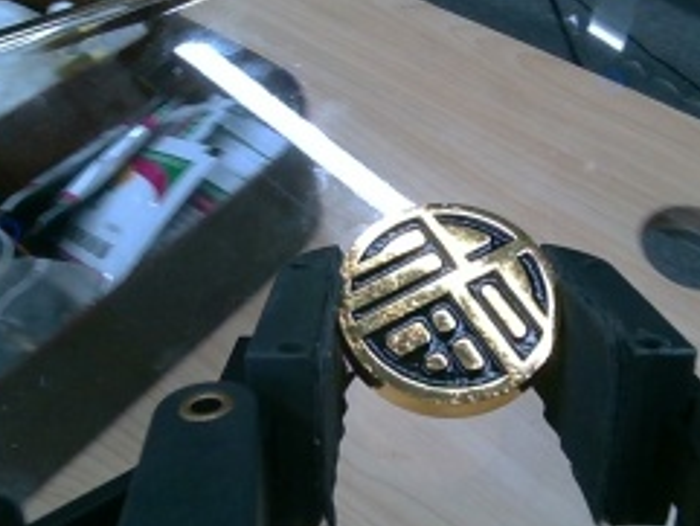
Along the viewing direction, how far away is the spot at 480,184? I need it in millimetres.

315 mm, roughly.

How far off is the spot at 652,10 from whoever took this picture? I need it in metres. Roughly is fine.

It's 1.47 m away.

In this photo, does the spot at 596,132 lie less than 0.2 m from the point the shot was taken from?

no

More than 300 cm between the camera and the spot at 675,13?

no

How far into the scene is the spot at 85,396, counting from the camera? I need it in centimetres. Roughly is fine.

About 23 cm.

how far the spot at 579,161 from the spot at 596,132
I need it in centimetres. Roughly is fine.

3 cm

